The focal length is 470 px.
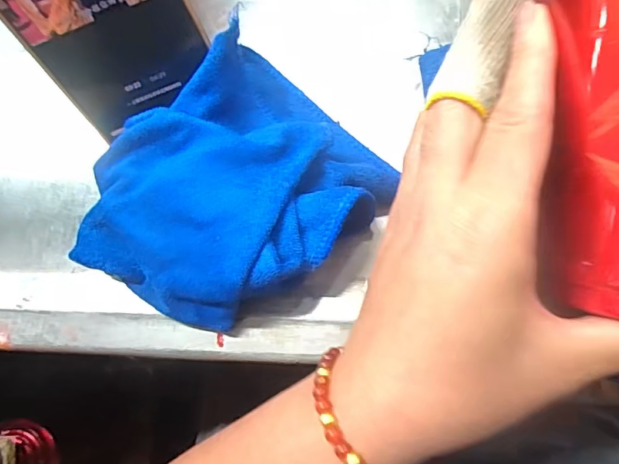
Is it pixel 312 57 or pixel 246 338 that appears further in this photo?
pixel 312 57

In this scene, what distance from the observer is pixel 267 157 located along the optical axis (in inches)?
8.80

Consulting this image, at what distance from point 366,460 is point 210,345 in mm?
118

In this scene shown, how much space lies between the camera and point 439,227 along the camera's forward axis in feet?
0.492

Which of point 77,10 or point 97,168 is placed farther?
point 97,168

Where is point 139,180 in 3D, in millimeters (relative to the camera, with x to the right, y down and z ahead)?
(-85, -26, 238)

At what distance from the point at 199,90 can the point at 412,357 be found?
167 millimetres

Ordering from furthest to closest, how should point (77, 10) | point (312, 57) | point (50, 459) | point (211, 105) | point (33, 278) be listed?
point (50, 459)
point (312, 57)
point (33, 278)
point (211, 105)
point (77, 10)

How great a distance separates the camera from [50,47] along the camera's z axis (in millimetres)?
216

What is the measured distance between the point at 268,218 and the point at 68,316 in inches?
5.54

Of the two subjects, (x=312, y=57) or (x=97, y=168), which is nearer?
(x=97, y=168)

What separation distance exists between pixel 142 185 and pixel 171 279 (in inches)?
1.94

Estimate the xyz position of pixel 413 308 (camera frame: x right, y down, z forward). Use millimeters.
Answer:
(34, 25, 152)

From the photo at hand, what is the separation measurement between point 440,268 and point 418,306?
0.047 ft

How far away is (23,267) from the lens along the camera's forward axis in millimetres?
281

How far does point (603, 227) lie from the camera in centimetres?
15.9

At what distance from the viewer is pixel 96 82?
233mm

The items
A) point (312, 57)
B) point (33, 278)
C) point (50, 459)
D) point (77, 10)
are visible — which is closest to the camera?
point (77, 10)

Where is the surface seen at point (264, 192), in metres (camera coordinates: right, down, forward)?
(-0.021, -0.018, 0.220)

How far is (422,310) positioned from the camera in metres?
0.149

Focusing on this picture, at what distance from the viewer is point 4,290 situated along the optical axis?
277mm

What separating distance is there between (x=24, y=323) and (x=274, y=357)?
14.5cm

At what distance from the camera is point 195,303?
239 millimetres
